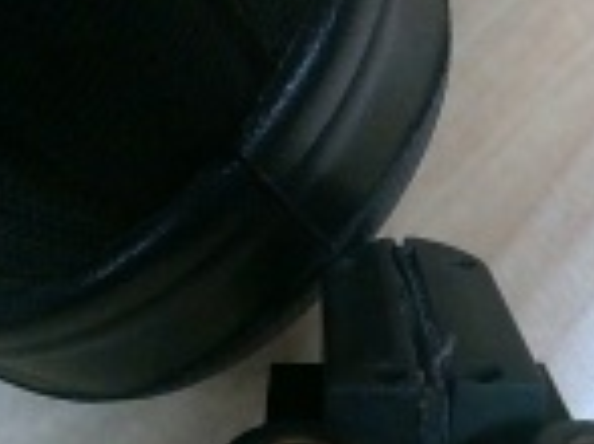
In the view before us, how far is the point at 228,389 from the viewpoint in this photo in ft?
0.431

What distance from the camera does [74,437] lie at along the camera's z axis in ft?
0.438

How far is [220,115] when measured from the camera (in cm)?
9.9

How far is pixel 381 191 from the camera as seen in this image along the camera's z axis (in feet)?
0.333

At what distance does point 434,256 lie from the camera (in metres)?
0.105

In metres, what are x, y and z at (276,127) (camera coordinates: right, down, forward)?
(-0.002, -0.011, 0.104)

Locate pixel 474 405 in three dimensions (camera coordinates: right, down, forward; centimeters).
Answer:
(1.7, 1.7, 8.0)

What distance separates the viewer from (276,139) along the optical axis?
0.342 feet

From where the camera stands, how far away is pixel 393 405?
0.262 feet

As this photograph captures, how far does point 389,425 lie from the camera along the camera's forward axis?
0.080m

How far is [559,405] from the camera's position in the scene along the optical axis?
0.278 feet
